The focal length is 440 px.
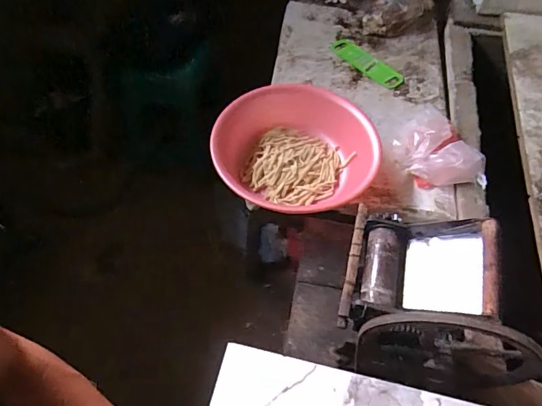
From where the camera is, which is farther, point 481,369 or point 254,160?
point 254,160

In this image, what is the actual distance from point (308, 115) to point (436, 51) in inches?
26.48

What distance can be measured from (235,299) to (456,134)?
94.9 cm

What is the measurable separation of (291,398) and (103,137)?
1244 millimetres

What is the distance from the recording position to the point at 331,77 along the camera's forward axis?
1.47 metres

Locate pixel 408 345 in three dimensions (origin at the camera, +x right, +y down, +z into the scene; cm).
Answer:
(22.2, 23.1, 70.8)

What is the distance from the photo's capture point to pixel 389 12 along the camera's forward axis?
5.356 feet

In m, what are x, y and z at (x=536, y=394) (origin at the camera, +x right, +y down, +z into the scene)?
(0.541, 0.390, 0.889)

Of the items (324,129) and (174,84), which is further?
(174,84)

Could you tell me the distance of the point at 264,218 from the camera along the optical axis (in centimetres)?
163.4

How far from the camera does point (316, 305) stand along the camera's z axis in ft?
3.14

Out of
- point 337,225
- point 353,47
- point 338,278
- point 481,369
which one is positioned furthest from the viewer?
point 353,47

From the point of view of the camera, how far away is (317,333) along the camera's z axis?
91.4 centimetres

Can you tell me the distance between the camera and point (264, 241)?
167.0 cm

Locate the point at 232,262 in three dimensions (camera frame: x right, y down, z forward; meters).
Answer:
(-0.150, 0.230, 1.699)

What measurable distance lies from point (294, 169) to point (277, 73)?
1.536 ft

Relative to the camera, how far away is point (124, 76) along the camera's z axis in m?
1.47

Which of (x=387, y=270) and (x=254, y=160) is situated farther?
(x=254, y=160)

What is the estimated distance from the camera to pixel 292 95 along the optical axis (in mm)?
1229

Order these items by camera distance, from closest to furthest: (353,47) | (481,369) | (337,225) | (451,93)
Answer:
(481,369)
(337,225)
(451,93)
(353,47)

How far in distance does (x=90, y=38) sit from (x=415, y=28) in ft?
3.72

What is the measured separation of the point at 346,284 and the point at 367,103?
0.82 metres

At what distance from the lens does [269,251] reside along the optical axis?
1673mm
